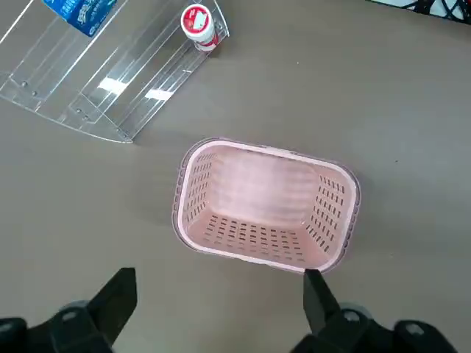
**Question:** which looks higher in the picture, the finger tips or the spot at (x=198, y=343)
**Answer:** the finger tips

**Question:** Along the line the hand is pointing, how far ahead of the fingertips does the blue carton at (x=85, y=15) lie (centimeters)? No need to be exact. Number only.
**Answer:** 25

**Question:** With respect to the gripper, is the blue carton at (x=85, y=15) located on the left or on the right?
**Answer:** left

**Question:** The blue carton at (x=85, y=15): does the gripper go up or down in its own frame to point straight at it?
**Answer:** up

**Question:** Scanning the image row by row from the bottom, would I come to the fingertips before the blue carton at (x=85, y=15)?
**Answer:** yes

